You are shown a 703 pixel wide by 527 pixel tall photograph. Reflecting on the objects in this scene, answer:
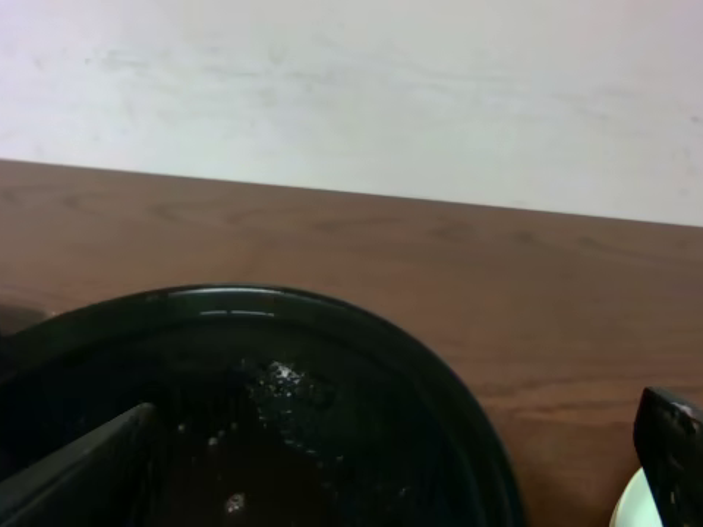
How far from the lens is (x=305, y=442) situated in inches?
11.30

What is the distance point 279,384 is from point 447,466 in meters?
0.123

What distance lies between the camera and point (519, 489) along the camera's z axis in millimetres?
249

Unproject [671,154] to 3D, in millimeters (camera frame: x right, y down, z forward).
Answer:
(378, -129, 529)

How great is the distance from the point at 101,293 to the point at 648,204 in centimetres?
60.9

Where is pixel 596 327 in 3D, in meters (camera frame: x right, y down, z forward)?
(0.209, 0.054, 0.389)

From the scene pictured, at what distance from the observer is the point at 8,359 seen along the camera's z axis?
0.328 m

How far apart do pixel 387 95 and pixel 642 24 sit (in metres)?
0.279

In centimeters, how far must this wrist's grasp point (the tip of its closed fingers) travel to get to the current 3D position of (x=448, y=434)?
20.9

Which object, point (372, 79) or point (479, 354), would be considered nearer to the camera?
point (479, 354)

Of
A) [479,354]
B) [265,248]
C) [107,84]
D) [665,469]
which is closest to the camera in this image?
[665,469]

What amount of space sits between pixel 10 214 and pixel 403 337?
0.467 meters

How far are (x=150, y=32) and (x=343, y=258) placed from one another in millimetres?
355

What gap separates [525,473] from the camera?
271mm

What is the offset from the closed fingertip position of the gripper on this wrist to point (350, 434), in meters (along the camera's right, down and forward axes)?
(-0.007, 0.070, 0.198)

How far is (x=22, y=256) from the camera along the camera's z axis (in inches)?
18.36

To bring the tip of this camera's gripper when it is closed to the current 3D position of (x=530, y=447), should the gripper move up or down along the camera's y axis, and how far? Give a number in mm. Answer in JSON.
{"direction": "down", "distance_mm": 80}

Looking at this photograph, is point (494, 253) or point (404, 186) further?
point (404, 186)

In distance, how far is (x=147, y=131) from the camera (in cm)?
62.5

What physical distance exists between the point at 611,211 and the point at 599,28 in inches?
8.57

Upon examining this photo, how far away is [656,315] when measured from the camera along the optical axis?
0.405 m

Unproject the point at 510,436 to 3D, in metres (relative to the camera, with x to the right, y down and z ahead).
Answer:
(0.101, 0.110, 0.293)

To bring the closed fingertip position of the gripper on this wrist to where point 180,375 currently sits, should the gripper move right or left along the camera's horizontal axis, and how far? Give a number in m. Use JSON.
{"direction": "left", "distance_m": 0.122}

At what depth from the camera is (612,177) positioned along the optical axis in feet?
1.820

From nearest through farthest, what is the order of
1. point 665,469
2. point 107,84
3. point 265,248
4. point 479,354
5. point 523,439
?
point 665,469, point 523,439, point 479,354, point 265,248, point 107,84

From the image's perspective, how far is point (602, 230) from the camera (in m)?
0.546
